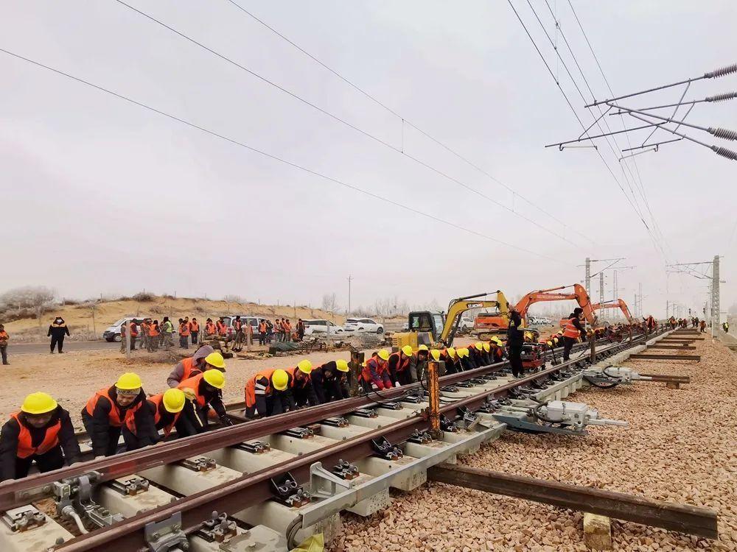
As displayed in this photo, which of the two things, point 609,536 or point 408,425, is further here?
point 408,425

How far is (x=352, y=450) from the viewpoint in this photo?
432cm

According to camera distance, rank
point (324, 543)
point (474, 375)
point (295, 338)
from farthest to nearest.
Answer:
point (295, 338) → point (474, 375) → point (324, 543)

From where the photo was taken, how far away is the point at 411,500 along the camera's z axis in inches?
156

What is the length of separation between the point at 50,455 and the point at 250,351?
692 inches

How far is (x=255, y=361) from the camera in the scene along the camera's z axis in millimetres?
18078

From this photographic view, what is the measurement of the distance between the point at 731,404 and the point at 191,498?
9234mm

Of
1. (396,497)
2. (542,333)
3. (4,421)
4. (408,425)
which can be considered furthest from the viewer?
(542,333)

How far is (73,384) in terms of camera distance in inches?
473

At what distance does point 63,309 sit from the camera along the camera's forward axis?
53.2 meters

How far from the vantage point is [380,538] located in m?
3.32

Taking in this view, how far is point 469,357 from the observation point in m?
11.9

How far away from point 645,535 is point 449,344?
38.8 ft

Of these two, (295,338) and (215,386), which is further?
(295,338)

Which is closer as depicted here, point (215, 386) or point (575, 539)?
point (575, 539)

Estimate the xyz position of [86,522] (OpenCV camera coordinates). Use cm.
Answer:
(-210, 184, 334)

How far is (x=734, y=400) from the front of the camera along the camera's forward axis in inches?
333

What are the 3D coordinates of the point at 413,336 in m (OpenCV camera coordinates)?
(1.59, 2.13, 15.73)

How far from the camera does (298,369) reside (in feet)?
23.1

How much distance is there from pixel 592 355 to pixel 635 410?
499cm

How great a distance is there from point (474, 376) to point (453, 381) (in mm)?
1258

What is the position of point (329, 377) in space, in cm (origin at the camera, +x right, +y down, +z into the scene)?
(-63, 164, 727)

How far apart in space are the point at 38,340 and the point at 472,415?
132 feet
